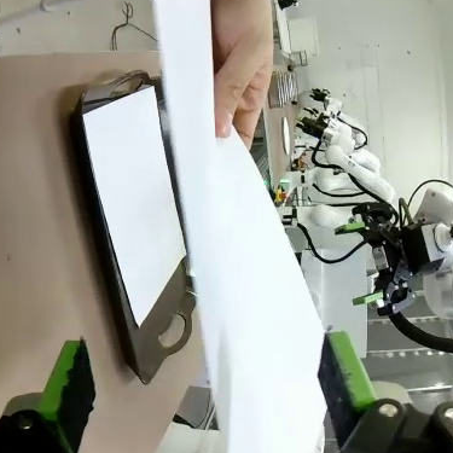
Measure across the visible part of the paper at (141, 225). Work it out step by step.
True size ≈ 29.5 cm
Endpoints: (117, 100), (156, 299)
Size in the image = √((156 − 117)² + (299 − 100)²) = 203 px
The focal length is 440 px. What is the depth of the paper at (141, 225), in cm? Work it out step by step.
Depth = focal length × true size / size in the image = 440 × 29.5 / 203 = 63.9 cm
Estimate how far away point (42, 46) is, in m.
1.75
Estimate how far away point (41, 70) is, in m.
0.42
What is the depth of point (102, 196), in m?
0.52
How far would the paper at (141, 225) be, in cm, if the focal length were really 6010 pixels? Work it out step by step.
Depth = focal length × true size / size in the image = 6010 × 29.5 / 203 = 873.4 cm
